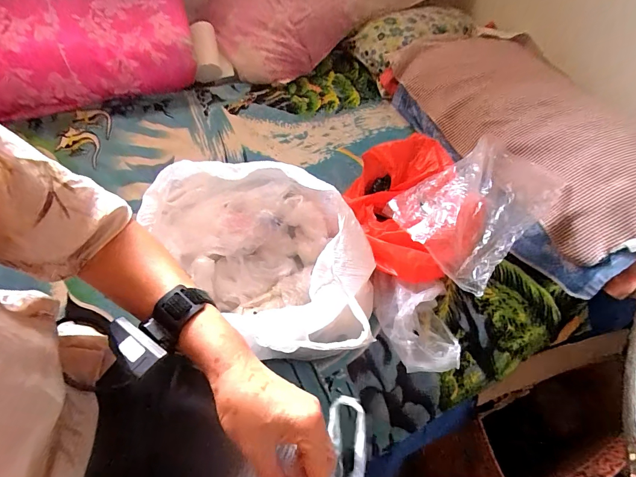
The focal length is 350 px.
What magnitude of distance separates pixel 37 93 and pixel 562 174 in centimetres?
103.3

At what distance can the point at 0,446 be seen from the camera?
9.30 inches

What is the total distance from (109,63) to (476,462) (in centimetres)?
105.5

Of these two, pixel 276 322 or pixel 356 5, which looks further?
pixel 356 5

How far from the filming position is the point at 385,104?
2.894ft

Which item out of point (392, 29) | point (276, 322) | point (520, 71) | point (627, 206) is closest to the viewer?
point (276, 322)

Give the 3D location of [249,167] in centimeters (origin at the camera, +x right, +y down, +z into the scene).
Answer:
(-10.4, -10.9, 52.6)

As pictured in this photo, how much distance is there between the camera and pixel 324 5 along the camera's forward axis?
79.4 cm

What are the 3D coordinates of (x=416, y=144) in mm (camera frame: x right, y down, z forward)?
(199, -189, 697)

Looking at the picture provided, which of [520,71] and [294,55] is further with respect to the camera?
[294,55]

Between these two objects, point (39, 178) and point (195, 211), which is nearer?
point (39, 178)

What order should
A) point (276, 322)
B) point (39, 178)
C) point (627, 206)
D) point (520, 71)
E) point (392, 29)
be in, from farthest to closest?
point (392, 29) > point (520, 71) > point (627, 206) > point (276, 322) > point (39, 178)

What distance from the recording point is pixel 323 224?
0.609 metres

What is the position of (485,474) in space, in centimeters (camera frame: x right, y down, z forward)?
(27.6, 39.1, 57.2)

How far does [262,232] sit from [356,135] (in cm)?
38.0

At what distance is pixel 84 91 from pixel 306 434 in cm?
83.8

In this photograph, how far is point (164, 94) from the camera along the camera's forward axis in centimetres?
81.4

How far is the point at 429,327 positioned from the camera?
568 millimetres

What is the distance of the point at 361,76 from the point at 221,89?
0.364 meters

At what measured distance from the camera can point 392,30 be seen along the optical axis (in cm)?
83.1

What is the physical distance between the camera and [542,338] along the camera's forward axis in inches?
23.50

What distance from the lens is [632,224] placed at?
1.863 ft

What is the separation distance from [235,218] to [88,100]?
0.497 m
